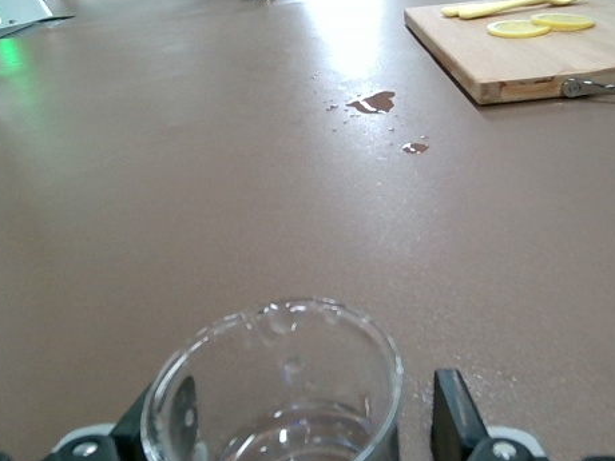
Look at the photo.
Operator: Work out which of pixel (320,245) and pixel (357,64) is closer to the camera.
(A) pixel (320,245)
(B) pixel (357,64)
Robot: (A) pixel (320,245)
Operator: What distance separates pixel (320,245) from pixel (550,131)?
(A) 0.175 meters
(B) 0.047 meters
(C) 0.091 meters
Robot: (A) 0.175 meters
Operator: Tell me how far into the scene pixel (74,273) sits, measured from the camera.
(A) 0.251 meters
(B) 0.405 meters
(C) 0.155 meters
(D) 0.653 meters
Robot: (A) 0.251 meters
Operator: Looking at this photo, what's the depth of pixel (190,360)?
(A) 0.116 meters
(B) 0.063 meters
Robot: (A) 0.116 meters
Operator: whats closer to the camera pixel (550,131) or pixel (91,35)
(A) pixel (91,35)
(B) pixel (550,131)
Robot: (B) pixel (550,131)
Operator: How far does the camera sit from pixel (543,32)?
(A) 0.903 meters
(B) 0.444 meters
(C) 1.837 meters
Robot: (B) 0.444 meters
